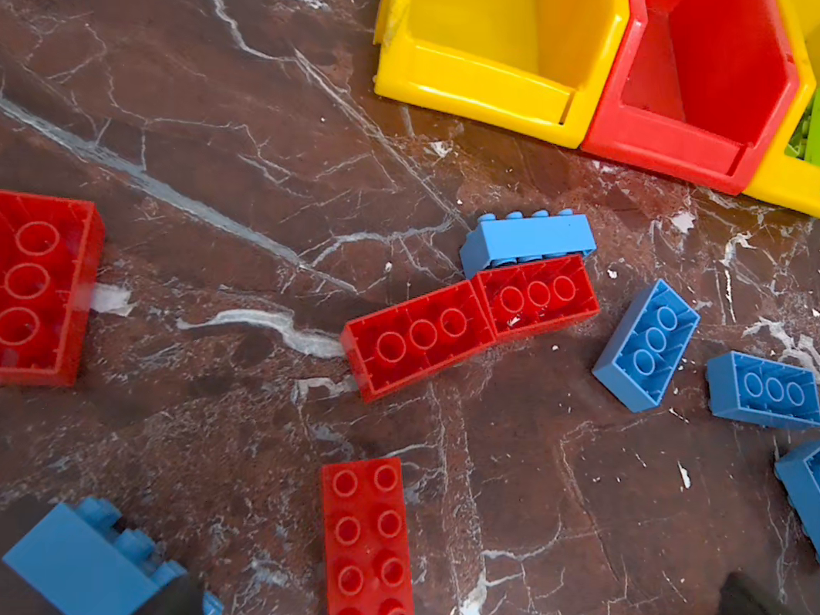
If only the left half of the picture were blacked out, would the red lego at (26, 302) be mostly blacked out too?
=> yes
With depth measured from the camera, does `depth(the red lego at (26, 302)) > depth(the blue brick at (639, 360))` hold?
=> no
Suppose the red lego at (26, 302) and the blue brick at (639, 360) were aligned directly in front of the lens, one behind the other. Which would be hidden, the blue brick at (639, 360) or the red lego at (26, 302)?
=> the blue brick
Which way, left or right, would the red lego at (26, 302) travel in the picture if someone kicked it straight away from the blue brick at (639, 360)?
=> left
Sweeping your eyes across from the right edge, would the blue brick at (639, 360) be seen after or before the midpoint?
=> before
